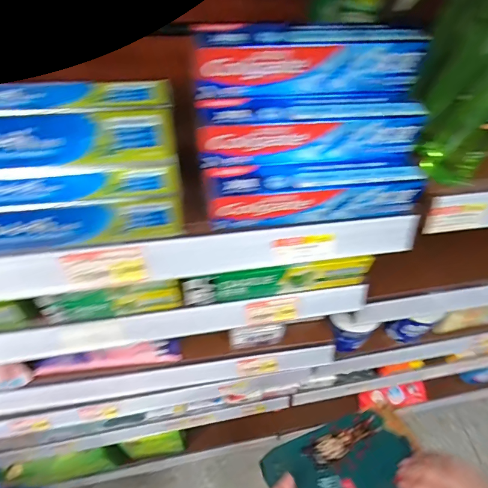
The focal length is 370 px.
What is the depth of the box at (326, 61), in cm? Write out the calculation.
Edge pixels: (194, 60), (422, 60)
Real span ~ 20.1 cm
Span in the image = 422 - 194 = 228 px
Distance = focal length * real span / span in the image = 370 * 20.1 / 228 = 32.6 cm
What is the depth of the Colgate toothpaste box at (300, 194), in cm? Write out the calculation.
Edge pixels: (206, 198), (425, 184)
Real span ~ 21.2 cm
Span in the image = sqrt((425 - 206)**2 + (198 - 184)**2) = 219 px
Distance = focal length * real span / span in the image = 370 * 21.2 / 219 = 35.8 cm
